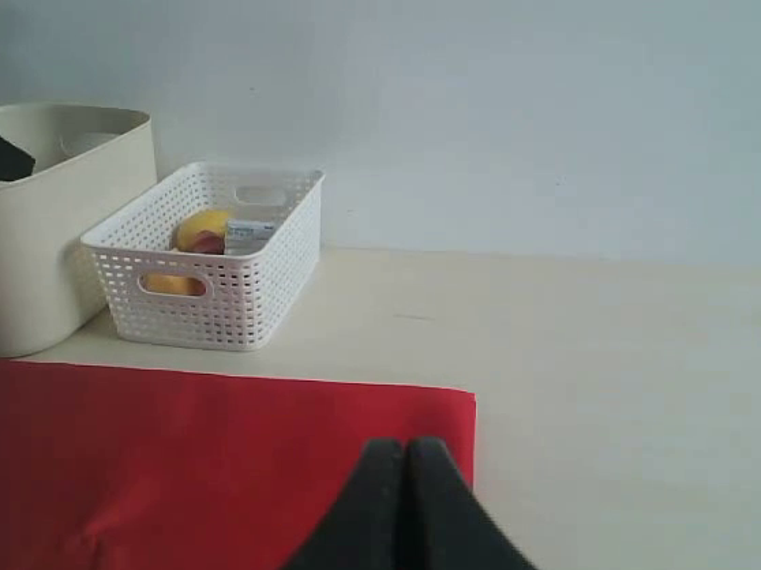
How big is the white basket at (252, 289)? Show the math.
Actual span ≈ 20.7 cm
Opposite edges: (85, 246), (314, 264)
Apparent span = sqrt((314 - 85)^2 + (264 - 246)^2) = 230 px
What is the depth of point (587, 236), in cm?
68.5
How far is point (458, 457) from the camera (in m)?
0.418
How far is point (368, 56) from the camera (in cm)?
61.9
